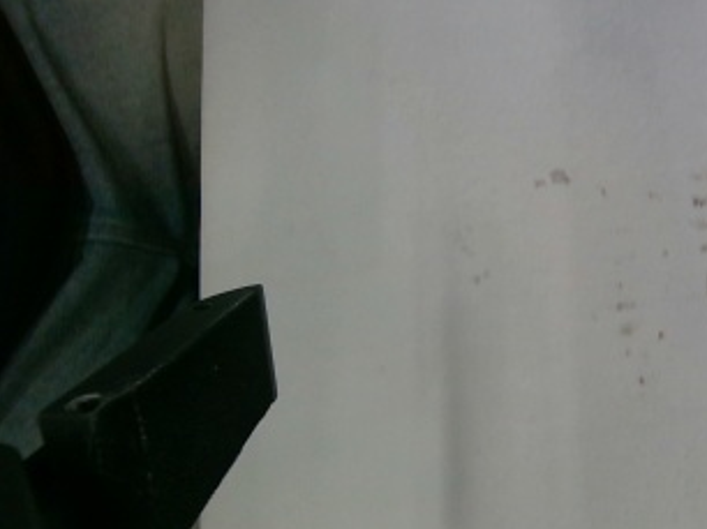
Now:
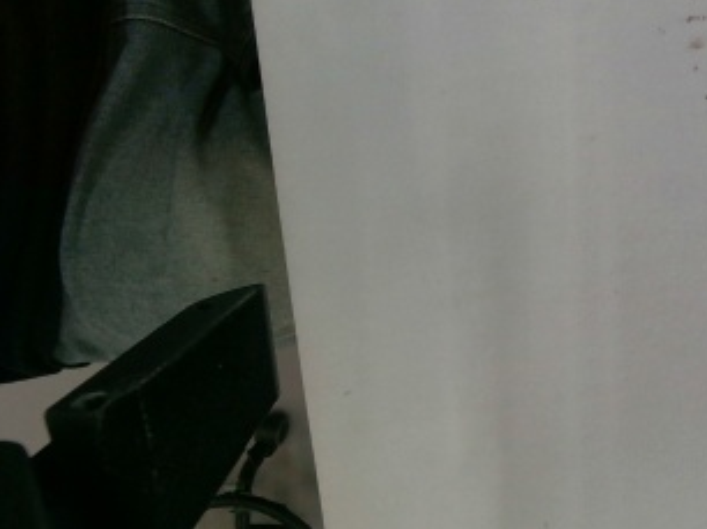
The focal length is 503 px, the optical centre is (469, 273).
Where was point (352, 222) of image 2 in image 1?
[280, 501]
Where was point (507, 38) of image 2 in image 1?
[449, 317]
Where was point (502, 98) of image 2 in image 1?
[443, 375]
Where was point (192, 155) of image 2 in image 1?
hidden
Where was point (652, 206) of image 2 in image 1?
[593, 489]
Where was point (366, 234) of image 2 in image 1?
[294, 514]
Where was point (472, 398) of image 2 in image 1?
out of view
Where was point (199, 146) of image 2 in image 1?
hidden
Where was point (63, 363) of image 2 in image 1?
out of view
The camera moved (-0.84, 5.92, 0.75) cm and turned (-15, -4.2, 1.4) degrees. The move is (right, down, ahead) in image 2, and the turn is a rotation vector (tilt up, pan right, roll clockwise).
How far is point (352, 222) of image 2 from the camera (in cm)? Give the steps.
Same point in image 1: (280, 501)
Lens distortion: small
With the camera's turn undone = (280, 501) rotated by (15, 4.2, -1.4) degrees = (337, 356)
Parallax in y = 356 - 222 = 134 px
Pixels from centre = 356 - 273 = 83 px
Depth = (focal length * move down - pixels from centre * move ahead) / parallax = (503 * 5.92 - 83 * 0.75) / 134 = (2977.76 - 62.25) / 134 = 2915.51 / 134 = 21.8 cm
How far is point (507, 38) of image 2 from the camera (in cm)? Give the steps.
Same point in image 1: (449, 317)
Lens distortion: small
With the camera's turn undone = (449, 317) rotated by (15, 4.2, -1.4) degrees = (486, 184)
Parallax in y = 184 - 38 = 146 px
Pixels from centre = 184 - 273 = -89 px
Depth = (focal length * move down - pixels from centre * move ahead) / parallax = (503 * 5.92 - (-89) * 0.75) / 146 = (2977.76 - (-66.75)) / 146 = 3044.51 / 146 = 20.9 cm
